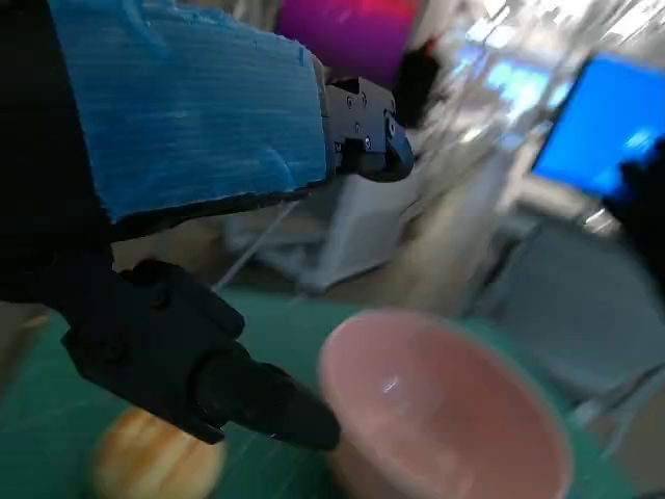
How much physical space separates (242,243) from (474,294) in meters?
0.717

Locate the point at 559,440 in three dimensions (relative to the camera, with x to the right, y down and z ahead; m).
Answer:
(0.175, 0.144, 0.310)

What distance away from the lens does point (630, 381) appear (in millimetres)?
1086

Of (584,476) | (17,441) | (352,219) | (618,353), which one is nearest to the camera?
(17,441)

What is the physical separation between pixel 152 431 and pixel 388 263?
1.752 metres

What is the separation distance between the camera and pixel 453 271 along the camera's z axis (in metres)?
2.090

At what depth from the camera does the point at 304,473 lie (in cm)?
31.7

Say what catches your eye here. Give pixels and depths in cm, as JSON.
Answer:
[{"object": "round bun", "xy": [156, 457], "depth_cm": 24.7}]

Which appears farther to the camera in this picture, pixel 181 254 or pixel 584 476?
pixel 181 254

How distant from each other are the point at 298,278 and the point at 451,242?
1.140 m

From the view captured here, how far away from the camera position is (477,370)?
1.290ft

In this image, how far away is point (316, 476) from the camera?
31.8 cm

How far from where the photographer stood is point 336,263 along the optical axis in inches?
63.81

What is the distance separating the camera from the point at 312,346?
0.457 metres

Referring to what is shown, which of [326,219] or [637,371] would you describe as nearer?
[637,371]

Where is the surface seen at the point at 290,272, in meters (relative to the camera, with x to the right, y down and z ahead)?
(-0.170, 0.087, 1.712)

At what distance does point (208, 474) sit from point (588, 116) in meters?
1.318

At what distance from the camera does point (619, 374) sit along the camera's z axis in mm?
1080
